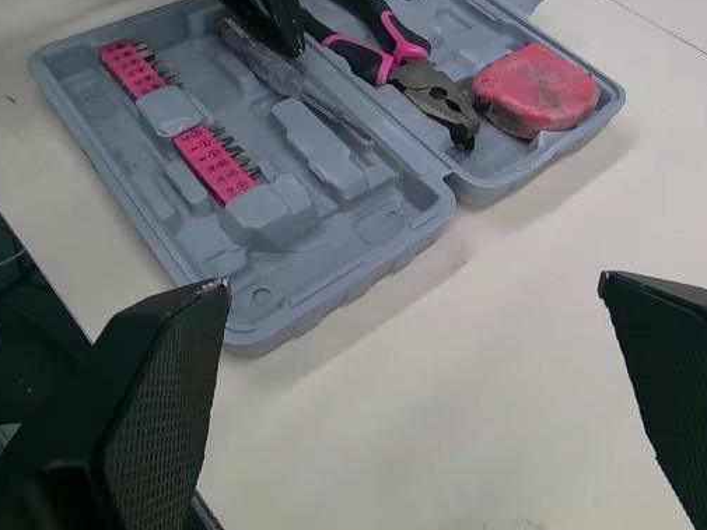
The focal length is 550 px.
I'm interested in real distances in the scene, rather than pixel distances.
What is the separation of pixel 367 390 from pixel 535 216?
12.1 centimetres

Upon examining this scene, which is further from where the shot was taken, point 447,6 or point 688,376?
point 447,6

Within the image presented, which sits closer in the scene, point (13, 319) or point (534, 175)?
point (534, 175)

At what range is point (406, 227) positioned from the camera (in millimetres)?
235

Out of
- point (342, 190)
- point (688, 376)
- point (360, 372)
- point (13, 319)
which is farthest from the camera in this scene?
point (13, 319)

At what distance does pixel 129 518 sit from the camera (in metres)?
0.063

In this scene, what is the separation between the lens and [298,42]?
26.3 cm

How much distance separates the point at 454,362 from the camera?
0.221 m

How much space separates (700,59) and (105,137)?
36.9 centimetres

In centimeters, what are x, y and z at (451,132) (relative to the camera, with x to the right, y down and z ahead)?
(4.9, -6.6, 27.1)

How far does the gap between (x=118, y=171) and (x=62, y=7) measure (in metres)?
0.162

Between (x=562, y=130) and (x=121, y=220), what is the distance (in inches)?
8.57

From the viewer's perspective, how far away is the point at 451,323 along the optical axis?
23.0 cm

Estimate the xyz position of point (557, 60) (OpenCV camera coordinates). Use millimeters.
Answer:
(114, -113, 298)

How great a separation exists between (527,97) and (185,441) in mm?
256

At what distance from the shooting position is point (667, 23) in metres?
0.377

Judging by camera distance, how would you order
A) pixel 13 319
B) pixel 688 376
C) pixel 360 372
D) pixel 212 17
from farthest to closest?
pixel 13 319
pixel 212 17
pixel 360 372
pixel 688 376

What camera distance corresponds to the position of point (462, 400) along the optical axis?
214 millimetres

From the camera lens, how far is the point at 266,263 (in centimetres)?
23.2

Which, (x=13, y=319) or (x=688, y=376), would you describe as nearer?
(x=688, y=376)

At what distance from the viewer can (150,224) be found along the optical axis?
0.231 m

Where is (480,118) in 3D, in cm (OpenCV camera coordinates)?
(6.8, -7.8, 28.9)

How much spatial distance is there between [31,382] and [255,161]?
30.1cm
